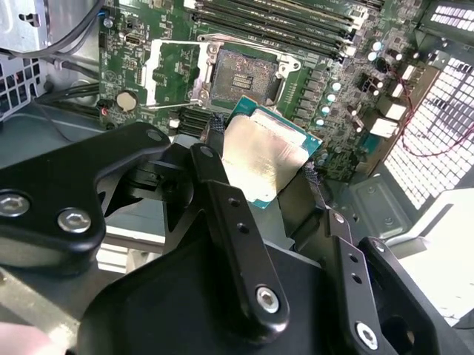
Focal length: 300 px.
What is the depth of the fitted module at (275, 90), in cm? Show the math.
Real span: about 30.2 cm
Endpoints: (101, 90), (399, 90)
Span in the image = 399 - 101 = 298 px
Distance from the camera = focal length * real span / span in the image = 300 * 30.2 / 298 = 30.4 cm
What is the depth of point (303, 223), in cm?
12.7
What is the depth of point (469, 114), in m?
0.217
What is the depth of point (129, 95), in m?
0.303
